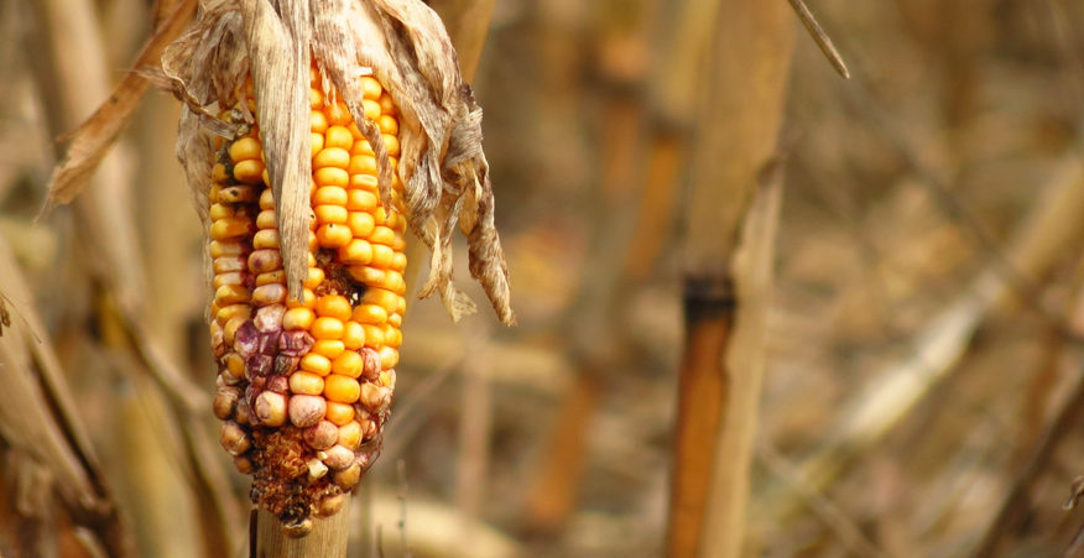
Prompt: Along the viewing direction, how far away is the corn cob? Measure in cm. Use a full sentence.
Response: The corn cob is at a depth of 41.2 cm.

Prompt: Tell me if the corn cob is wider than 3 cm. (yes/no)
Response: Yes.

